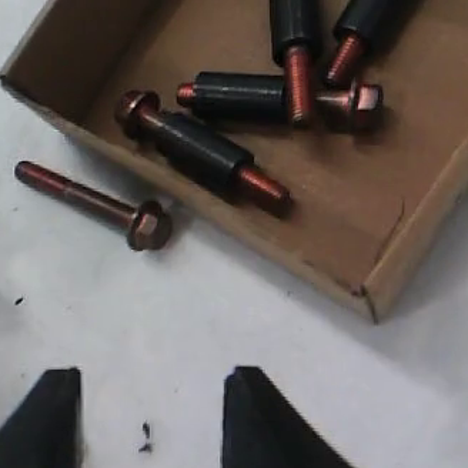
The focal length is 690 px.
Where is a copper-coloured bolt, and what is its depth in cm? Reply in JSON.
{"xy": [353, 109], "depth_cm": 23.9}
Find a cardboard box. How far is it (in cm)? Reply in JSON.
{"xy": [160, 3], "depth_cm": 28.7}
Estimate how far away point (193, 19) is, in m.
0.28
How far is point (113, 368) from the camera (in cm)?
25.7
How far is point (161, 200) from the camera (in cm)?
26.7
